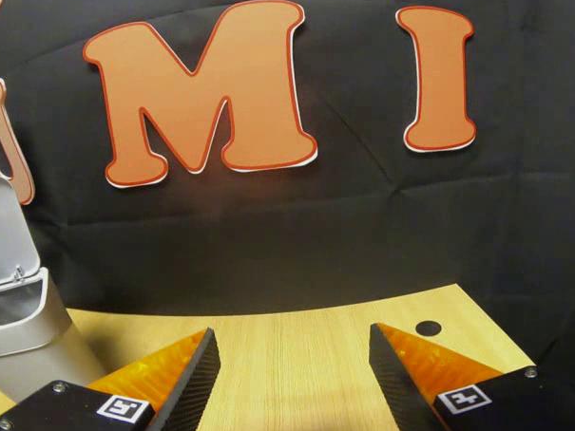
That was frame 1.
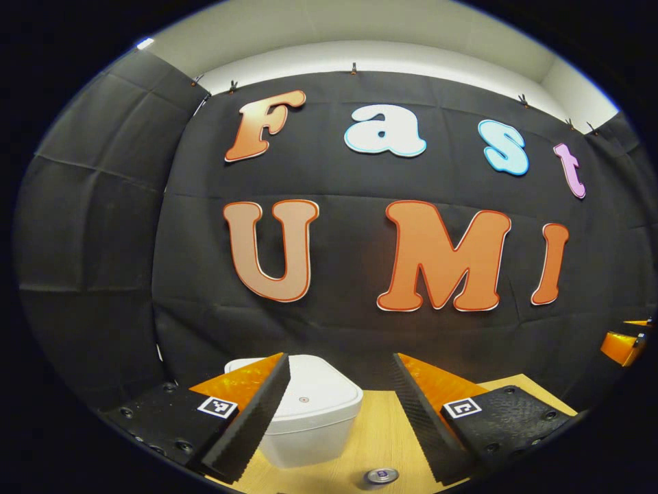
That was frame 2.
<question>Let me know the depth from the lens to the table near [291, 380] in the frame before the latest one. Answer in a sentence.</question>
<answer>The camera sees the table near [291, 380] in the frame before the latest one at a depth of 0.502 m.</answer>
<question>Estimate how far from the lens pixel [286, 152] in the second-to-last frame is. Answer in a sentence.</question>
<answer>From the lens, pixel [286, 152] in the second-to-last frame is about 0.519 m away.</answer>
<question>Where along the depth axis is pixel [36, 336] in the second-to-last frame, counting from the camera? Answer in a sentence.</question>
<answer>Relative to the camera, pixel [36, 336] in the second-to-last frame sits at a depth of 0.273 m.</answer>
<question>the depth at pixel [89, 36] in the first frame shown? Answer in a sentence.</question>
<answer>Pixel [89, 36] in the first frame shown has a depth from the camera of 0.379 m.</answer>
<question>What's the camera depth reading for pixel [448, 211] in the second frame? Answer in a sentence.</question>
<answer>The distance between the lens and pixel [448, 211] in the second frame is 0.513 m.</answer>
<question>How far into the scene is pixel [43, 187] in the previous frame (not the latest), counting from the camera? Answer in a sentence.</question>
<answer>Looking through the camera, pixel [43, 187] in the previous frame (not the latest) is about 0.509 m away.</answer>
